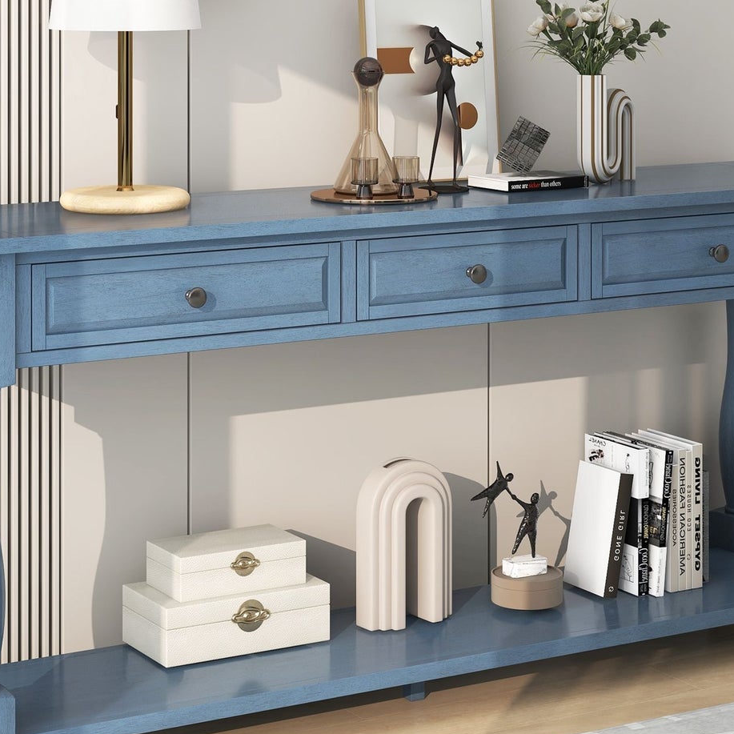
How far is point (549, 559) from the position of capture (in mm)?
3581

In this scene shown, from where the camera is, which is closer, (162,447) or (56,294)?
(56,294)

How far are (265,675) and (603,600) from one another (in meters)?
0.77

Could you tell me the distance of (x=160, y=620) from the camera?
9.60ft

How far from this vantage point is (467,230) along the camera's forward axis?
2882 mm

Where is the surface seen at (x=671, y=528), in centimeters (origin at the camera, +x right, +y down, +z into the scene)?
(60, 32, 333)

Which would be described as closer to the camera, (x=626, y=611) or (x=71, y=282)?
(x=71, y=282)

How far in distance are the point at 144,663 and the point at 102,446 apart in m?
0.41

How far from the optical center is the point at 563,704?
3.15m

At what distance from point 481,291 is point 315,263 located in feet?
1.08

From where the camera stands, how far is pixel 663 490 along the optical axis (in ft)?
10.9

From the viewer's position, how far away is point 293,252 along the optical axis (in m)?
2.73

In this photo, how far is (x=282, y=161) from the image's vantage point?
10.5ft

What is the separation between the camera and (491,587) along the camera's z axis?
3.35 meters

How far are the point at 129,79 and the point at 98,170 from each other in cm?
26

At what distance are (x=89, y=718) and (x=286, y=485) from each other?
72 centimetres

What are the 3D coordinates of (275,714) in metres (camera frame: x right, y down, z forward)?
(-0.17, 0.65, 3.12)

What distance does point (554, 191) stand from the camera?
3.09 m

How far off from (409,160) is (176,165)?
0.44m

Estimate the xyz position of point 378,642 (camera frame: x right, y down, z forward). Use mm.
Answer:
(21, 505, 3075)
